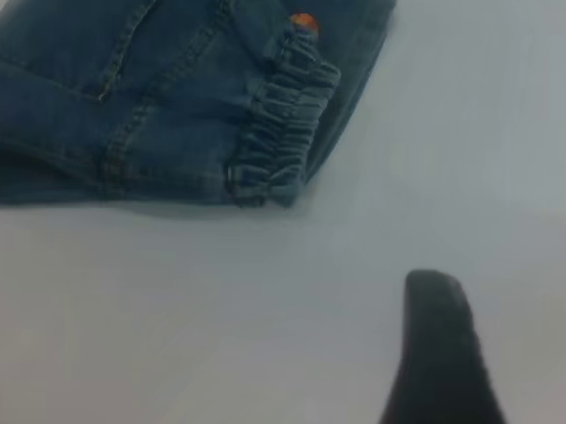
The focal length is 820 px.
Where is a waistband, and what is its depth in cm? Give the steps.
Location: (280, 130)
Endpoints: (252, 103), (316, 128)
Span in pixels = √((316 − 252)² + (128 − 103)²) = 69 px
Physical span ≈ 4.4 cm
Depth = focal length × physical span / span in pixels = 820 × 4.4 / 69 = 52.3 cm
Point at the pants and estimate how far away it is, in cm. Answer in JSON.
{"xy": [130, 66], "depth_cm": 55.5}
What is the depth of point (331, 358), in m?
0.437
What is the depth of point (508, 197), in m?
0.490
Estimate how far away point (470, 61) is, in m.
0.558
